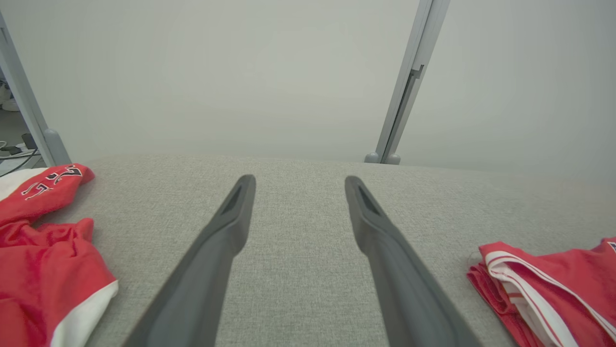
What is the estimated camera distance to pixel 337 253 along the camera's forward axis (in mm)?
241

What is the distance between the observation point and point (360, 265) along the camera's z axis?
0.758 feet

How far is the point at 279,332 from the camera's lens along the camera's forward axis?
17.7 cm

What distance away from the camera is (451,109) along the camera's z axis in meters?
0.667

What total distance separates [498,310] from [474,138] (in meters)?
0.659

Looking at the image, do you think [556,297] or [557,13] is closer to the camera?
[556,297]

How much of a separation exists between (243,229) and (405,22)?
642mm

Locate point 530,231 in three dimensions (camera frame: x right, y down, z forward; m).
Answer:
(0.289, 0.087, 0.296)

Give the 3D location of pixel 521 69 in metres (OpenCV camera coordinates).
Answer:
(0.571, -0.254, 0.610)

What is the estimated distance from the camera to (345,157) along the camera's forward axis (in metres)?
0.737

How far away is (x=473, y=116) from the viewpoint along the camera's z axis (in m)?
0.679

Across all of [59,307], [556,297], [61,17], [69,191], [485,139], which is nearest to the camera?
[59,307]

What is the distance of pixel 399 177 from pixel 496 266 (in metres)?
0.201

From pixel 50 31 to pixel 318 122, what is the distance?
2.324ft

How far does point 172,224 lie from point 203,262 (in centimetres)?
23.2

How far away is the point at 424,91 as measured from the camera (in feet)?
2.097

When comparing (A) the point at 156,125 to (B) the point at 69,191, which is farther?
(A) the point at 156,125

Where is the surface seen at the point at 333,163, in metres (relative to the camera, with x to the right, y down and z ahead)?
(0.044, -0.003, 0.421)

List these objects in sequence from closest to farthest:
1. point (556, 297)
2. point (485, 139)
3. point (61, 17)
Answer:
1. point (556, 297)
2. point (61, 17)
3. point (485, 139)

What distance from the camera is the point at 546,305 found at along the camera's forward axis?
17.6 cm

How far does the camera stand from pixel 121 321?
0.564ft

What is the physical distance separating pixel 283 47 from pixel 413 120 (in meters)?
0.413

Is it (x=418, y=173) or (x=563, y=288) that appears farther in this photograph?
(x=418, y=173)
